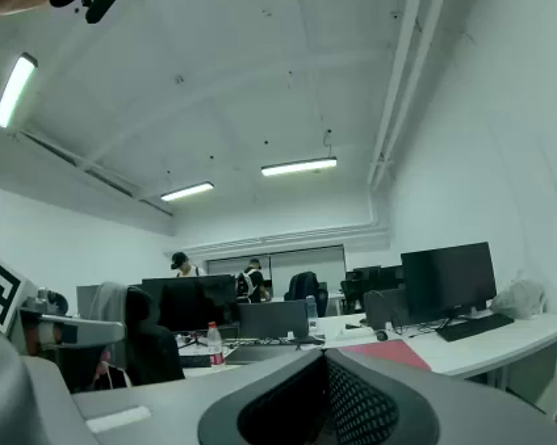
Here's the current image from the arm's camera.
(1) Estimate the camera's range to the spot at pixel 384,197.
(A) 6.21 m (B) 10.18 m (C) 2.31 m (D) 3.79 m
Solution: (D) 3.79 m
(2) I want to know how far the spot at pixel 340,254 is from the camera.
(A) 4.18 m (B) 8.19 m
Solution: (A) 4.18 m
(3) depth of the spot at pixel 407,155
(A) 2.46 m (B) 5.05 m
Solution: (A) 2.46 m
(4) Please compare the spot at pixel 233,138 and the spot at pixel 171,209 and say which is nearer to the camera.
(A) the spot at pixel 233,138 (B) the spot at pixel 171,209
Solution: (A) the spot at pixel 233,138
(5) How far apart are the spot at pixel 233,138 and the spot at pixel 407,155 in real space, point to point?
(A) 2.76 m (B) 4.05 m (C) 5.96 m
Solution: (A) 2.76 m
